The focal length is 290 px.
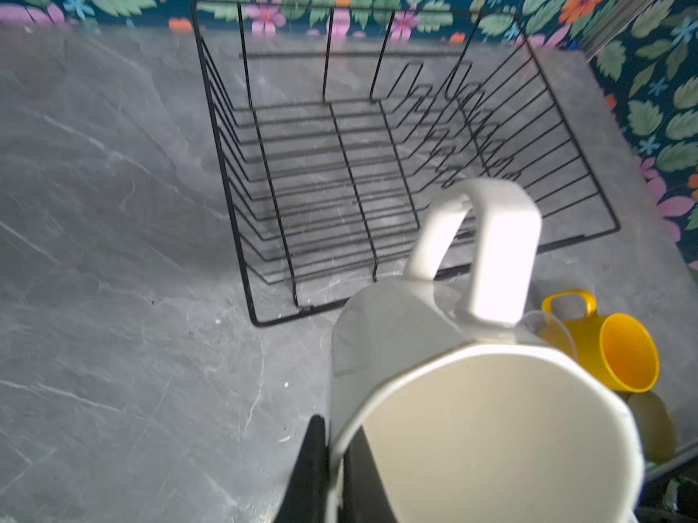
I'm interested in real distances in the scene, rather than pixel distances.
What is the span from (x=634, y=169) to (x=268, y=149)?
0.708 meters

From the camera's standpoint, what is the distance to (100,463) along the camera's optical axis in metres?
0.271

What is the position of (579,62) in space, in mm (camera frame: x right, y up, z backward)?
(502, 404, -662)

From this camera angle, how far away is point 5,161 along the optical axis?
32.0 cm

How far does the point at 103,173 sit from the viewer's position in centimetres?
34.5

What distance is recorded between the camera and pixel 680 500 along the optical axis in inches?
15.64

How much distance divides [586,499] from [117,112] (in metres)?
0.528

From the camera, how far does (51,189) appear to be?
32.5 centimetres

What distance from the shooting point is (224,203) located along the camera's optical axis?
372mm

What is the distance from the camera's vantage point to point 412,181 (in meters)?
0.455

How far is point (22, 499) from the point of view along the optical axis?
25.0cm

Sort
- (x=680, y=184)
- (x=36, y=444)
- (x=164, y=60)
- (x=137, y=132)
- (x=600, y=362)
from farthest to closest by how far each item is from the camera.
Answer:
(x=680, y=184) > (x=164, y=60) > (x=137, y=132) > (x=600, y=362) > (x=36, y=444)

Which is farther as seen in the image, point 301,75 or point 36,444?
point 301,75

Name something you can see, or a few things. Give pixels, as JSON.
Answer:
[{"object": "white mug", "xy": [411, 344]}]

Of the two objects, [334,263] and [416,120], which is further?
[416,120]

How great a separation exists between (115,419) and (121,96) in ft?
1.223

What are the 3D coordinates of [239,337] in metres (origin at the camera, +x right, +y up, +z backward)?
(-0.128, -0.083, -0.334)

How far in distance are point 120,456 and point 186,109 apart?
15.52 inches
